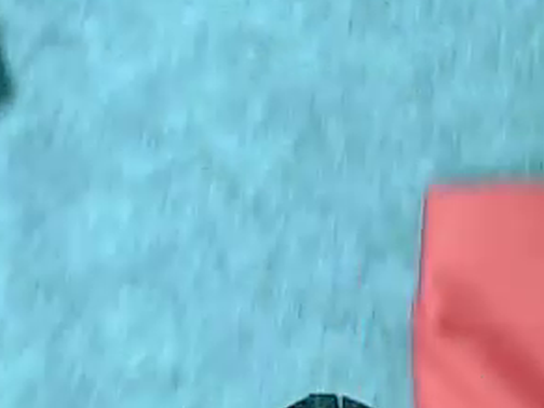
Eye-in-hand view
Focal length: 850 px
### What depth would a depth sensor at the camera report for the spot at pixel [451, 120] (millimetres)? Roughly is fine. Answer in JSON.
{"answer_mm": 253}

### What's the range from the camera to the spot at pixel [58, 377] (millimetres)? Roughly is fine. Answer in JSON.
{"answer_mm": 269}

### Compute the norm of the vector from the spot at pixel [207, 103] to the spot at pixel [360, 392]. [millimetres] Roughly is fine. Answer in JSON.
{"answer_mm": 99}

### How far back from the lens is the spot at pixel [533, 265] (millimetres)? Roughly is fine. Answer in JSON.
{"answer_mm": 245}

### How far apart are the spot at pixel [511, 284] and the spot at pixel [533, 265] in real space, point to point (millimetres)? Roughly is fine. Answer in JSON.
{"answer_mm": 9}

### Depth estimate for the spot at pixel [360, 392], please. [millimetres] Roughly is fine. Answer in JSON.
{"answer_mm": 256}

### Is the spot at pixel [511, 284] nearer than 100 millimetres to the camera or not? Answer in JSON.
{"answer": false}

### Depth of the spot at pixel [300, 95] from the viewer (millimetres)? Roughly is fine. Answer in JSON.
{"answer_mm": 259}

